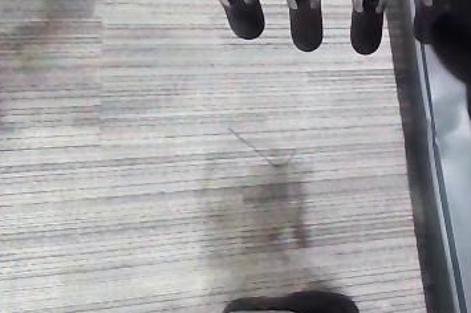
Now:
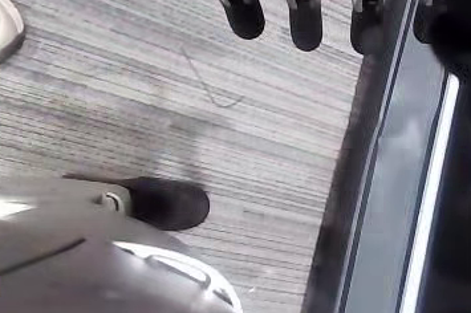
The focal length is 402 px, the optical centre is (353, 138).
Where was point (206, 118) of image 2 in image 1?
[271, 181]
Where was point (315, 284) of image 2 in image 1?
[433, 304]
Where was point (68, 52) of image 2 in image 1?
[140, 169]
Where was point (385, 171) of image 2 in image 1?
[454, 166]
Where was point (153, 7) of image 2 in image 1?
[193, 103]
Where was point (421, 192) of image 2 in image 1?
out of view
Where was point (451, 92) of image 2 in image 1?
out of view
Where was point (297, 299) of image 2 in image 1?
out of view
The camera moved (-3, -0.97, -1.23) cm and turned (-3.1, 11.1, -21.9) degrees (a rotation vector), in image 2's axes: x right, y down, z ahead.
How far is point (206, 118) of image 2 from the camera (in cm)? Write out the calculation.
In image 1: (271, 181)
Lens distortion: small
With the camera's turn undone = (271, 181) rotated by (3.1, -11.1, 21.9) degrees = (181, 111)
Shift in x = 181 - 206 = -25 px
Pixels from centre = 181 - 353 = -172 px
Depth = (focal length * move right - pixels from centre * move ahead) / shift = (402 * (-3) - (-172) * (-1.23)) / (-25) = (-1206 - 211.56) / (-25) = -1417.56 / (-25) = 56.7 cm
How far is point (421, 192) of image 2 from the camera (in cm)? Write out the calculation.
In image 1: out of view, so can't triangulate
Depth: about 53.4 cm
